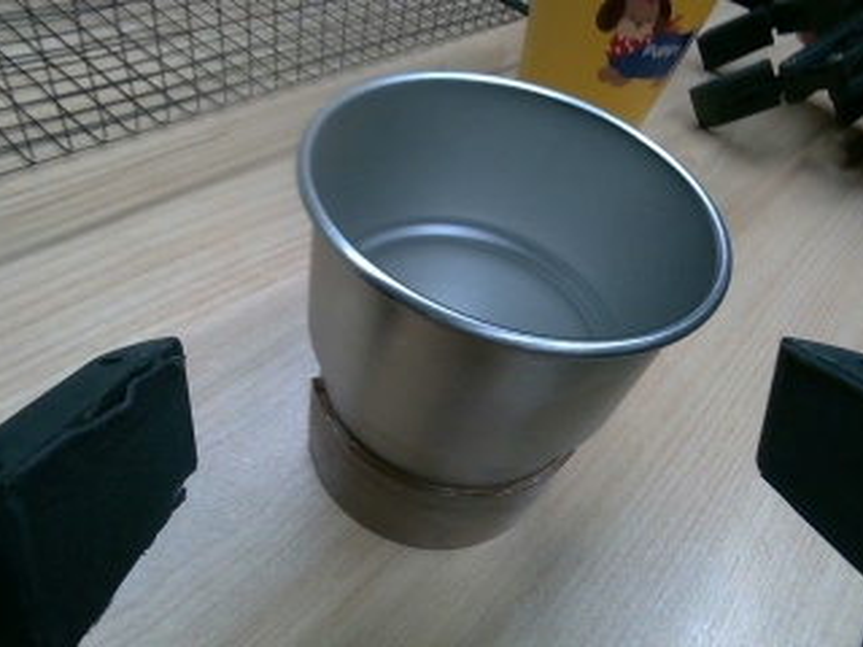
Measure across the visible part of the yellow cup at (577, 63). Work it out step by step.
Actual span ≈ 6.4 cm
Endpoints: (521, 63), (678, 63)
Span in pixels = 678 − 521 = 157 px
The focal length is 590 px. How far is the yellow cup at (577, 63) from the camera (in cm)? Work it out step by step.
Depth = focal length × actual span ÷ span in pixels = 590 × 6.4 ÷ 157 = 24.1 cm
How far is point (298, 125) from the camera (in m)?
0.256
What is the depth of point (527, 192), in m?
0.145
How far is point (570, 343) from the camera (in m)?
0.083
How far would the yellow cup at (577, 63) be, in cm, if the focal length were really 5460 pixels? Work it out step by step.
Depth = focal length × actual span ÷ span in pixels = 5460 × 6.4 ÷ 157 = 222.6 cm
